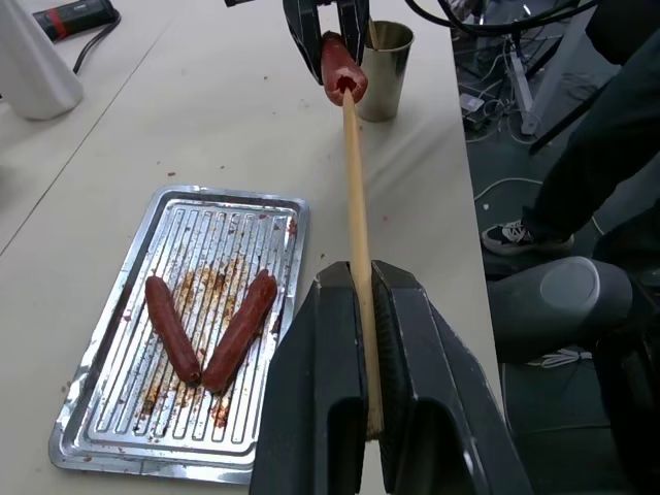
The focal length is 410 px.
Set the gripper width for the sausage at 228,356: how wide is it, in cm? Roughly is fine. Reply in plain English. I'd estimate 2 centimeters.
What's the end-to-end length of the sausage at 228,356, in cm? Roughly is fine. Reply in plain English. Around 9 centimeters, longest side.
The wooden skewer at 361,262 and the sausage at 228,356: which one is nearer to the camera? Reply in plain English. The wooden skewer is in front.
